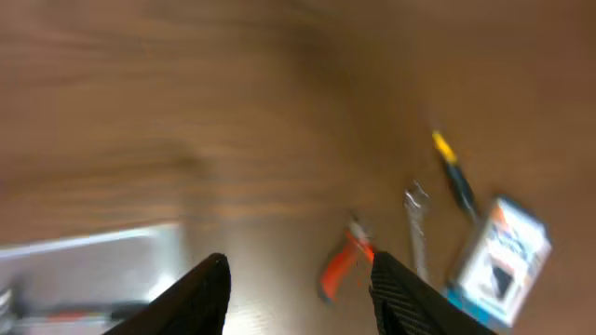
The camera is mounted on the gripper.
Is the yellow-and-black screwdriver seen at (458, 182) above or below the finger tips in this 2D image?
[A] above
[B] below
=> A
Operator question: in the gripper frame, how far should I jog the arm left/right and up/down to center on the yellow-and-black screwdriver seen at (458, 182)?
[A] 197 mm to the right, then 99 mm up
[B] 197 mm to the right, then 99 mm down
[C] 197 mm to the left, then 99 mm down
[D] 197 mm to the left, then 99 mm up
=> B
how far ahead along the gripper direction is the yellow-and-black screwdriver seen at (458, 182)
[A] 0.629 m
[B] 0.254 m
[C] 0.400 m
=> B
